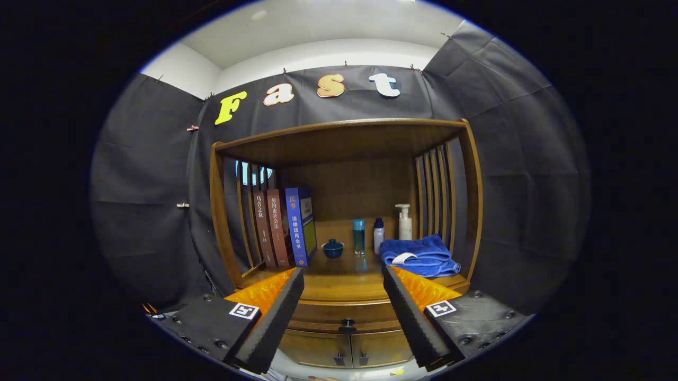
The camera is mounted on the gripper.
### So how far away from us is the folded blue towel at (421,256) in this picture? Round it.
About 35 centimetres.

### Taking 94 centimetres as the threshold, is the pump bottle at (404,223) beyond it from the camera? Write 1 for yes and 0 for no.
0

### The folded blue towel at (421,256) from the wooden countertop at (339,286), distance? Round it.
Around 21 centimetres.

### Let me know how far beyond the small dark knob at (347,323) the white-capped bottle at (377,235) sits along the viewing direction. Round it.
About 29 centimetres further away.

